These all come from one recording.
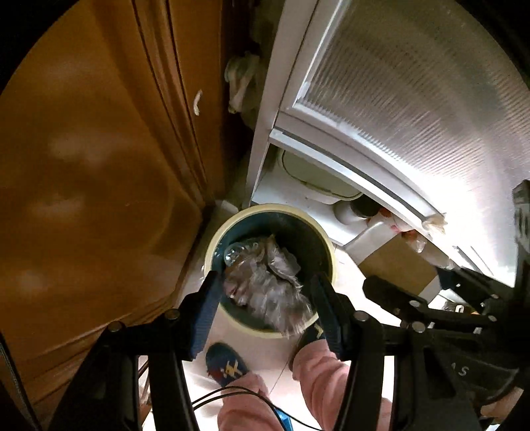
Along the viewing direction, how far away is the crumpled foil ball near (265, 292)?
approx. 44.7 cm
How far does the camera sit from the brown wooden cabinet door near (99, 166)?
approx. 8.8 cm
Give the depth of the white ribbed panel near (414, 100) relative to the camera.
approx. 10.6 cm
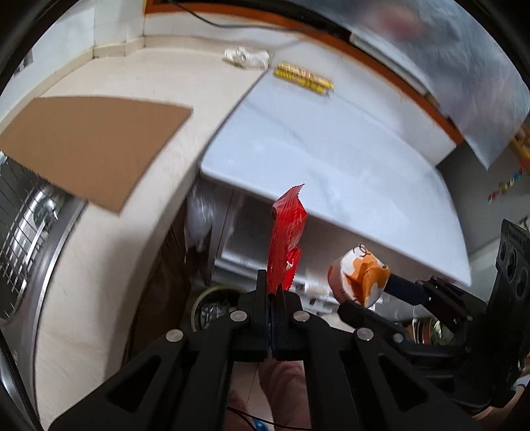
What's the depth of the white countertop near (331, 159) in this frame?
approx. 27.5 cm
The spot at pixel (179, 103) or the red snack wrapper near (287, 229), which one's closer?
the red snack wrapper near (287, 229)
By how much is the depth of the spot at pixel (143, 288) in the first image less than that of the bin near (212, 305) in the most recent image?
47.2 cm
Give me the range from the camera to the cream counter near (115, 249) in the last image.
approx. 13.8 cm
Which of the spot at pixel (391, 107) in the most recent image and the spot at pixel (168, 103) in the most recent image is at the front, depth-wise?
the spot at pixel (168, 103) in the most recent image
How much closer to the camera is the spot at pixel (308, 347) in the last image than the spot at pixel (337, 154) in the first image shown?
14.2 cm
